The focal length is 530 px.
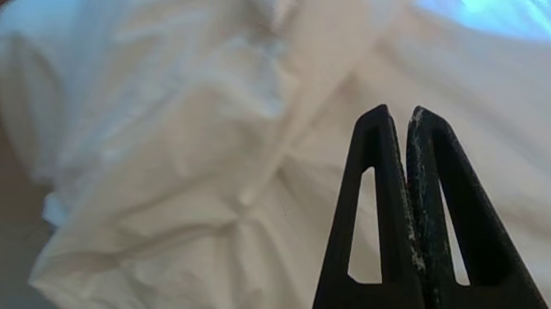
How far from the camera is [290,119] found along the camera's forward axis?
17.64 inches

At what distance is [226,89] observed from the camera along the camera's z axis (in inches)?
16.86

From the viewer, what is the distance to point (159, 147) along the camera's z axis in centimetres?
43.4

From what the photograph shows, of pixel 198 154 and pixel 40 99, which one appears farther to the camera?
pixel 40 99

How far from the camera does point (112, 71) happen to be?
457 millimetres

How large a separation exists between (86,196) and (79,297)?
0.435ft

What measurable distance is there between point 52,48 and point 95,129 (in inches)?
7.26

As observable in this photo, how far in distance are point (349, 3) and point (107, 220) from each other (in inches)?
11.20

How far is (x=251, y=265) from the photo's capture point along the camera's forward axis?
19.57 inches

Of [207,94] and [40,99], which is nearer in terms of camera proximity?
[207,94]

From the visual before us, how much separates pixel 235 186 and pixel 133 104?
0.103 m

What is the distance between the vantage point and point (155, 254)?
508 mm

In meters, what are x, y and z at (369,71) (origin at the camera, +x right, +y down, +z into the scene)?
(0.089, -0.078, 0.493)

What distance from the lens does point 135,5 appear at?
1.499 feet

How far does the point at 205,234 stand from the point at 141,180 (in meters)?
0.084

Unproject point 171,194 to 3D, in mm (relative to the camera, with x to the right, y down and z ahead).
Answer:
(-83, 33, 455)

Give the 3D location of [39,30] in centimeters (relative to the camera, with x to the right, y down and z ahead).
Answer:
(-24.7, -13.3, 60.8)

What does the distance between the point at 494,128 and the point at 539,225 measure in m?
0.101

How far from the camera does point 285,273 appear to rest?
0.498 m

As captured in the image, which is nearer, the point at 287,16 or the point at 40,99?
the point at 287,16

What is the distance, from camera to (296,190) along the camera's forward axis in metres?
0.480
